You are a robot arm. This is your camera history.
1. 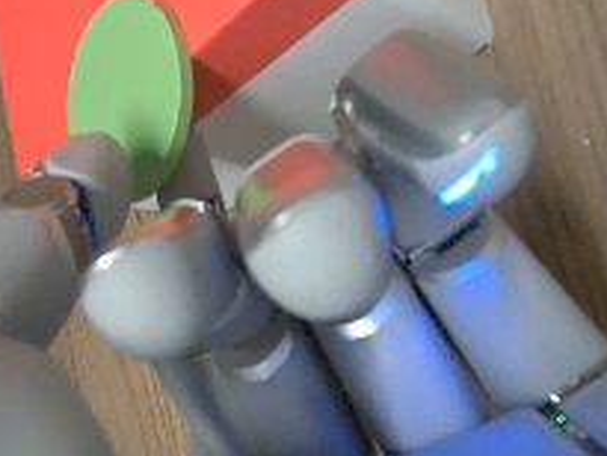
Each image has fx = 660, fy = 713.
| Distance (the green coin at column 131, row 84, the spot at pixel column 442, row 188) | 10.9 cm |
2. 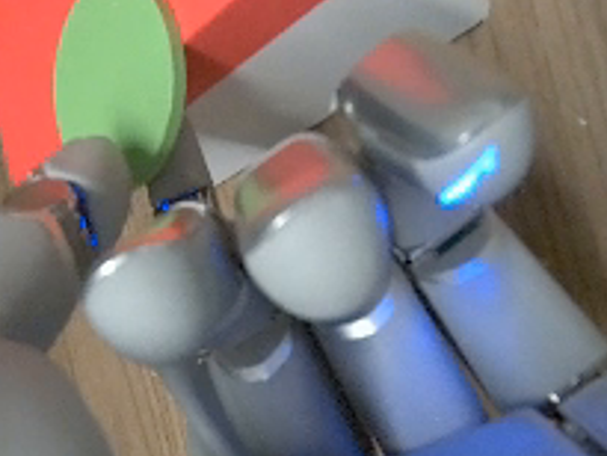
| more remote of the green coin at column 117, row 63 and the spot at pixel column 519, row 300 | The green coin at column 117, row 63 |
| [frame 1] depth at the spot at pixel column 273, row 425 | 9.6 cm |
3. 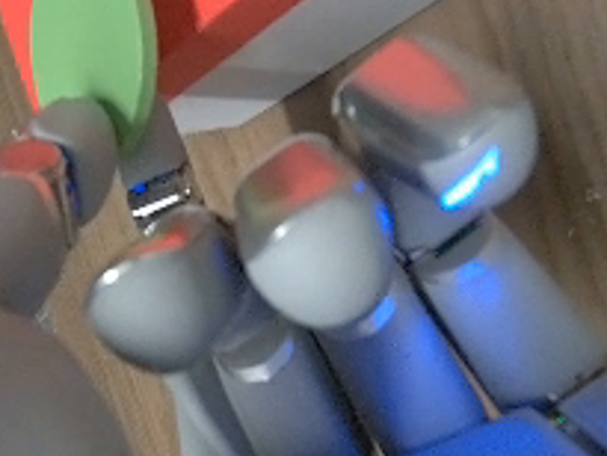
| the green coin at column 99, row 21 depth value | 14.1 cm |
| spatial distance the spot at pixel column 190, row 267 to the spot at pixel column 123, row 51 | 7.1 cm |
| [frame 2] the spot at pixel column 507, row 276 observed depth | 9.3 cm |
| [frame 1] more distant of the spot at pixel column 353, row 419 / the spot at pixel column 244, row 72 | The spot at pixel column 244, row 72 |
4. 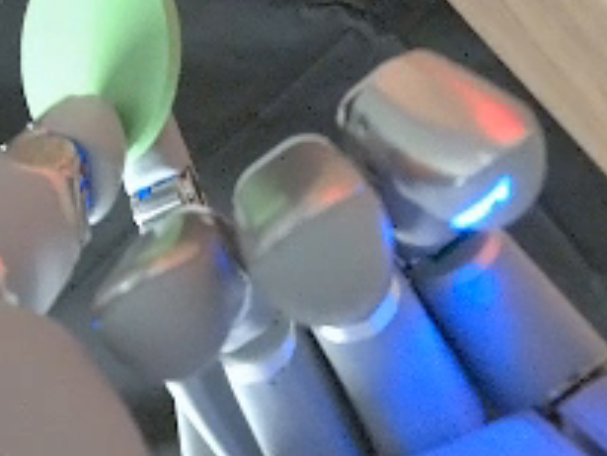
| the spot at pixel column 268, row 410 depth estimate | 9.7 cm |
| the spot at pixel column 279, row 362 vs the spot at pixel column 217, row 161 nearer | The spot at pixel column 279, row 362 |
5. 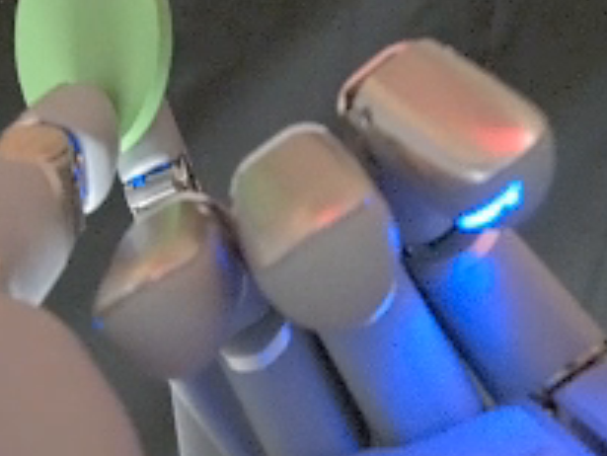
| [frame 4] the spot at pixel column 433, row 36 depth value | 62.5 cm |
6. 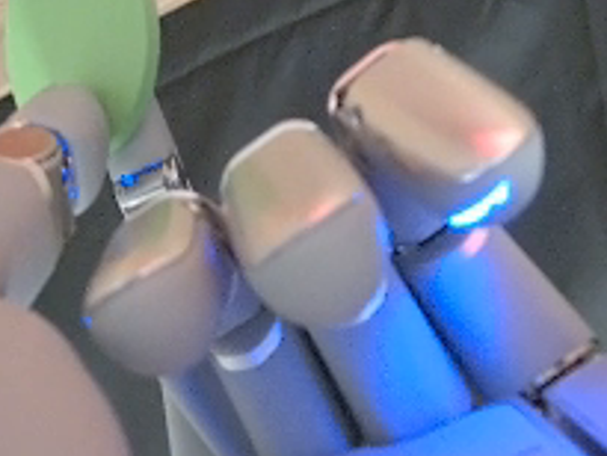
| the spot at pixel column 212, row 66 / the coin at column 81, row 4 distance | 44.0 cm |
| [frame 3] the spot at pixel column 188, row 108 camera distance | 20.3 cm |
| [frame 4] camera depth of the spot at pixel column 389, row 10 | 62.4 cm |
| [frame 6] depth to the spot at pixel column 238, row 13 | 56.1 cm |
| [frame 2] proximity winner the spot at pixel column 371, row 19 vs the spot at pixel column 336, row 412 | The spot at pixel column 336, row 412 |
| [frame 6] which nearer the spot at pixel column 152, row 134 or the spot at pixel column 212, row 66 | The spot at pixel column 152, row 134 |
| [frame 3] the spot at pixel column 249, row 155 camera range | 25.7 cm |
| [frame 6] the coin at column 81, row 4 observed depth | 13.8 cm |
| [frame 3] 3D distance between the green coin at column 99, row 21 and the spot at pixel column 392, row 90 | 8.0 cm |
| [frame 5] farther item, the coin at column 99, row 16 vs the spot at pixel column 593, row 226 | The spot at pixel column 593, row 226 |
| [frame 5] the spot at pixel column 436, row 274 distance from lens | 9.4 cm |
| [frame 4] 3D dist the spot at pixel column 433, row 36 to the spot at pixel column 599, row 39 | 18.8 cm |
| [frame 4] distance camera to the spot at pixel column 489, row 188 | 8.2 cm |
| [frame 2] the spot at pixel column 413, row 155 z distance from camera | 8.2 cm |
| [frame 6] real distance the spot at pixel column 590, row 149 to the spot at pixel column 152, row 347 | 47.4 cm |
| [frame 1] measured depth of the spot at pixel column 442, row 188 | 8.1 cm |
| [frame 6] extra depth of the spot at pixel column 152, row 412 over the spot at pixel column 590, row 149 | 9.6 cm |
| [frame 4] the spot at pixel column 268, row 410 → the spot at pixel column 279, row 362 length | 0.7 cm |
